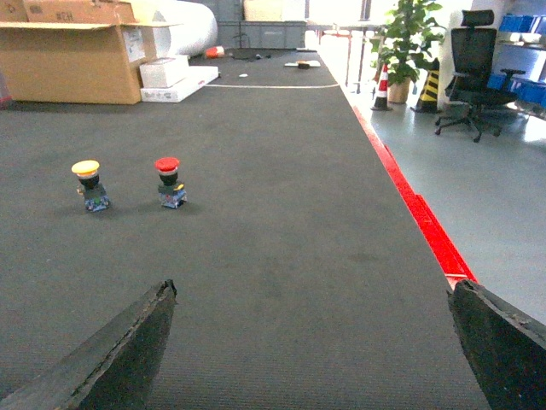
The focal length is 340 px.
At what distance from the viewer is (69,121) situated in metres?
1.021

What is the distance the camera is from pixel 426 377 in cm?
32.3

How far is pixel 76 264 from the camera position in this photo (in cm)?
45.0

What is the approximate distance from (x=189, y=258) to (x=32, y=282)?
189 mm

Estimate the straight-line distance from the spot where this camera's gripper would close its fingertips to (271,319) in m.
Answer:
0.291

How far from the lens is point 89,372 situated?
6.4cm

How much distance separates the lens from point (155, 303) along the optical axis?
85 millimetres

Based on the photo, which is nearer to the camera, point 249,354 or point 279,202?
point 249,354

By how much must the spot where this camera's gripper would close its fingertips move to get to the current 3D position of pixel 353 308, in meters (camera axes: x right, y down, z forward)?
(0.075, 0.088, 0.287)

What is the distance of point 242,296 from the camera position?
403mm

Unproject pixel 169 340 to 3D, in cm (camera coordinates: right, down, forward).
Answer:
(-11.3, 13.3, 35.3)

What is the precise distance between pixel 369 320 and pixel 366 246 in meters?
0.138

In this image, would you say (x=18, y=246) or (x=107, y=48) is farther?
(x=107, y=48)

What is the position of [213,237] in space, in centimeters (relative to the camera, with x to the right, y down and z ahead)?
(-9.7, 3.8, 50.7)

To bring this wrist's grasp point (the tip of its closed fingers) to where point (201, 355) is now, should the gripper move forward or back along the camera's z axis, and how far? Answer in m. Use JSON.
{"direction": "forward", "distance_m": 0.237}

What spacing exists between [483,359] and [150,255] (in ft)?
1.455

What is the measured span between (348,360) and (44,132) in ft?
3.266

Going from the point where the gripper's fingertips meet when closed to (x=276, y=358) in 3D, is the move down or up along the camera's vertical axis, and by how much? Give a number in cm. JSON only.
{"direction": "down", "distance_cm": 12.2}

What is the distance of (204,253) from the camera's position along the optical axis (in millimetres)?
474

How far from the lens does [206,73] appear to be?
152.8 centimetres

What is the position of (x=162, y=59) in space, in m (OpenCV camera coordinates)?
(-0.444, -0.578, 1.302)

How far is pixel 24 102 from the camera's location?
1.215 meters

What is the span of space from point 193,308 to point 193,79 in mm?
1207

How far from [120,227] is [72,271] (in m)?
0.104

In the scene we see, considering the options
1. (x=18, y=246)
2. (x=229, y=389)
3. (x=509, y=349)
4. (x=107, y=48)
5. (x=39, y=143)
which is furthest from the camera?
(x=107, y=48)

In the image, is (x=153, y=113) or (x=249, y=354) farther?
(x=153, y=113)

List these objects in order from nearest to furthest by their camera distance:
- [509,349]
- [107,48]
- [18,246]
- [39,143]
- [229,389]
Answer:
[509,349] < [229,389] < [18,246] < [39,143] < [107,48]
